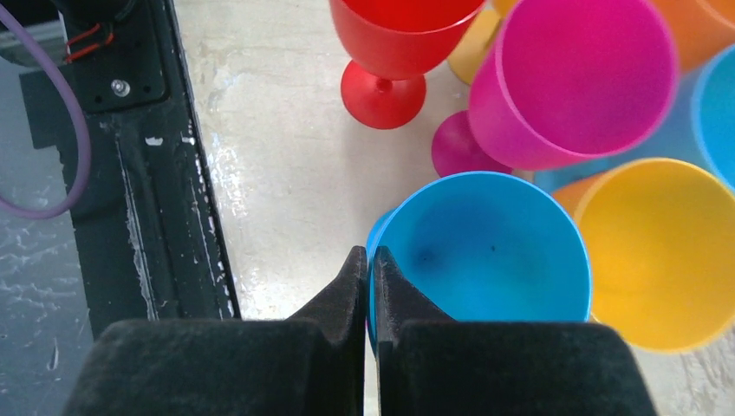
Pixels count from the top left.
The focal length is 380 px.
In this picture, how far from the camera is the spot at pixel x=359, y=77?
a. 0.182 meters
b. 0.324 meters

b

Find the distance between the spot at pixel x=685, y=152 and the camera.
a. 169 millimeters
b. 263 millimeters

a

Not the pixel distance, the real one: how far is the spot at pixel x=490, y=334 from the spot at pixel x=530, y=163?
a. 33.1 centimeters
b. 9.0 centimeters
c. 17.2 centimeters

c

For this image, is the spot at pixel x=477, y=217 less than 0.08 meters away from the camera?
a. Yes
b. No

b

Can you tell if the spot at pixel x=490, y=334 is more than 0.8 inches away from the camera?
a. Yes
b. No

a

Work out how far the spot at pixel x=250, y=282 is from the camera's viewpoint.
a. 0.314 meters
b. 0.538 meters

a

